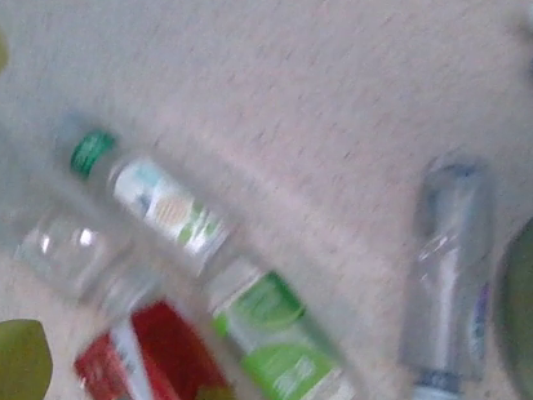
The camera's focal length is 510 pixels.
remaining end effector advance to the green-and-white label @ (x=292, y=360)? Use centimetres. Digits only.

15.4

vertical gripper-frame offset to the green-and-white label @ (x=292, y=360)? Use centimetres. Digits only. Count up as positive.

-17.8

